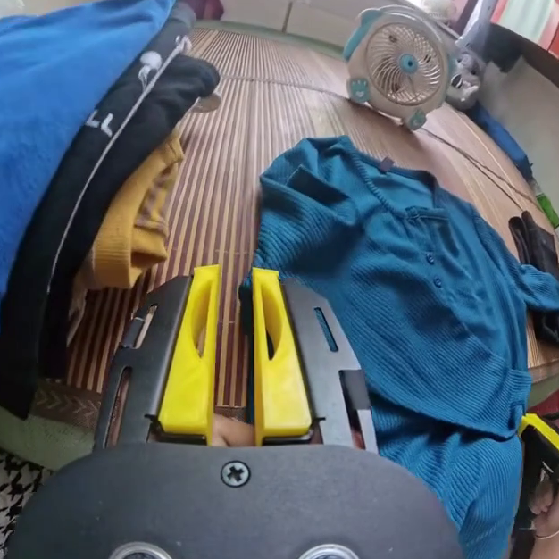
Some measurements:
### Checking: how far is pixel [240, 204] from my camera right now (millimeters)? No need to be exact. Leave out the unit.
294

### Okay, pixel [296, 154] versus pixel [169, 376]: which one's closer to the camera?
pixel [169, 376]

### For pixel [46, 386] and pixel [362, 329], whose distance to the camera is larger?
pixel [362, 329]

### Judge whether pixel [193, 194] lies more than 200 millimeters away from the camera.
yes

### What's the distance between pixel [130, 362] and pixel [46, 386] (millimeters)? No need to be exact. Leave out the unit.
196

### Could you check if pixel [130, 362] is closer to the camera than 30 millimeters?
no

